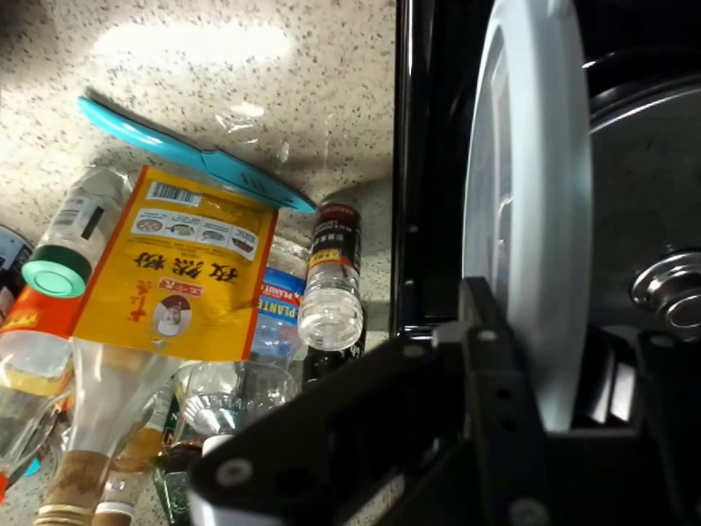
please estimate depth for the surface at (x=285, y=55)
39.0 centimeters

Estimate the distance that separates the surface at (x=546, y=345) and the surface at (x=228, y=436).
32.2 centimeters

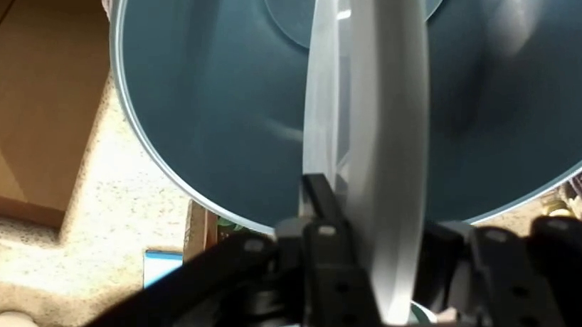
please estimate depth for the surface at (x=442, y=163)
40.2 centimeters

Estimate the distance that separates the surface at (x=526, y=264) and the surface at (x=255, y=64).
29.9 centimeters

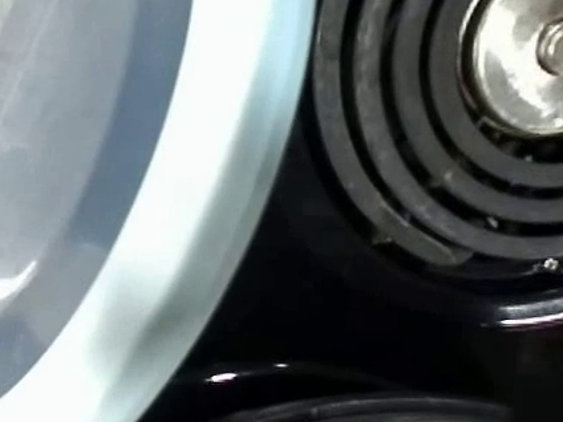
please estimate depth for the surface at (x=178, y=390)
31.5 centimeters

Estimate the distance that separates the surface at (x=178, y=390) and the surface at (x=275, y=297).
4.6 centimeters

